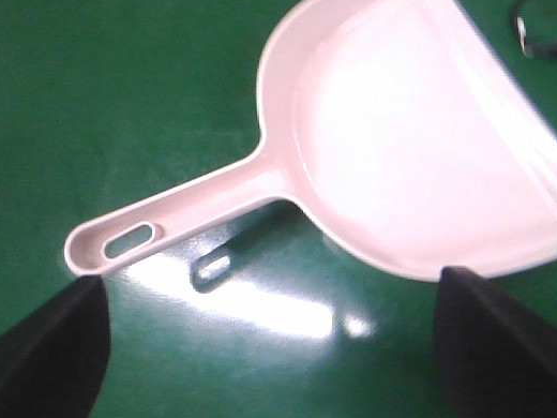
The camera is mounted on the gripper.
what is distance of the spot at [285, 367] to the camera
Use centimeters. About 34.6 cm.
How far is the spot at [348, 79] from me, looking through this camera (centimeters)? Estimated at 36.9 cm.
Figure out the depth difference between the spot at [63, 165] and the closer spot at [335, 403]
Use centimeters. Estimated 7.2 cm.
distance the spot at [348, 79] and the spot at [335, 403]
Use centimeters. My estimate is 21.2 cm.
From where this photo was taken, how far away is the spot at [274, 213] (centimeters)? Roughly 36.7 cm.
